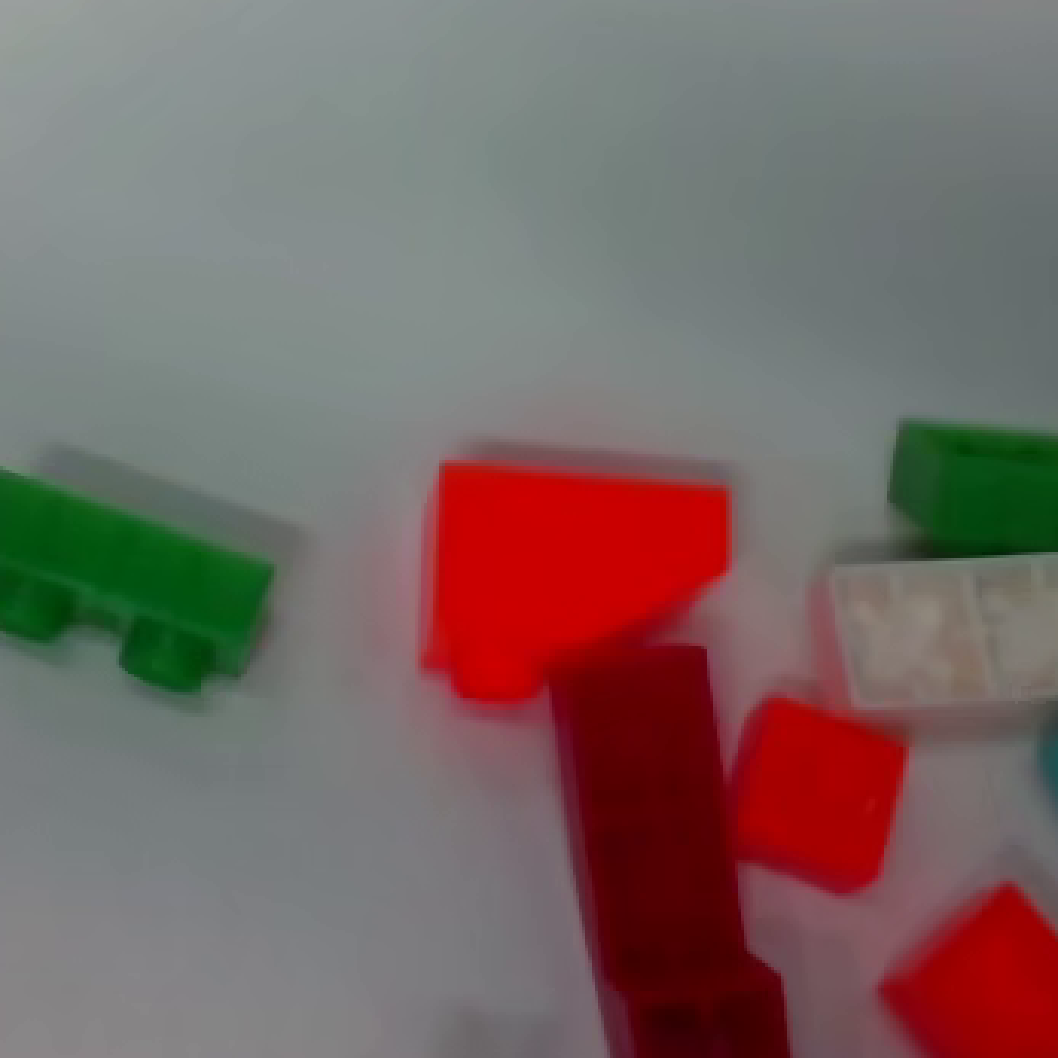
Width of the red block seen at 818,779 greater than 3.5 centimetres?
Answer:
no
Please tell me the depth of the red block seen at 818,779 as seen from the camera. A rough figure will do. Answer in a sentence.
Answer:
The depth is 20 centimetres.
